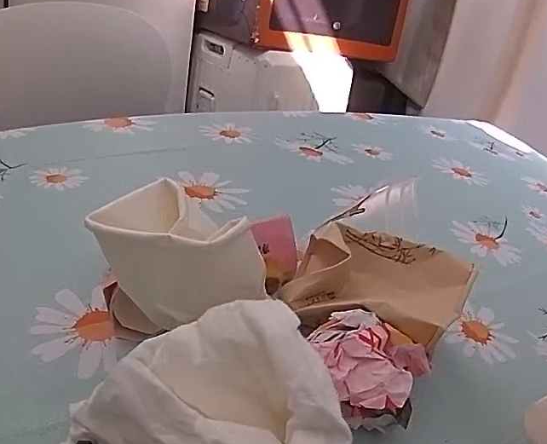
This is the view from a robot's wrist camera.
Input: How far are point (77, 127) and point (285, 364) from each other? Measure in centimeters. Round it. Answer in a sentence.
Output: The real-world distance between point (77, 127) and point (285, 364) is approximately 40 centimeters.
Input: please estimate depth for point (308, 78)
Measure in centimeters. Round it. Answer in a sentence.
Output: The distance between the lens and point (308, 78) is 116 centimeters.
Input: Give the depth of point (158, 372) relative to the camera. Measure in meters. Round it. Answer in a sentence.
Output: Point (158, 372) sits 0.10 meters from the camera.
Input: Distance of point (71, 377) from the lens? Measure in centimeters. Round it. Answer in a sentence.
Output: The distance from the camera to point (71, 377) is 20 centimeters.
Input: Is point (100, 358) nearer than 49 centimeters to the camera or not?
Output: Yes
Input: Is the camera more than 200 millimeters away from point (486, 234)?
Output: Yes
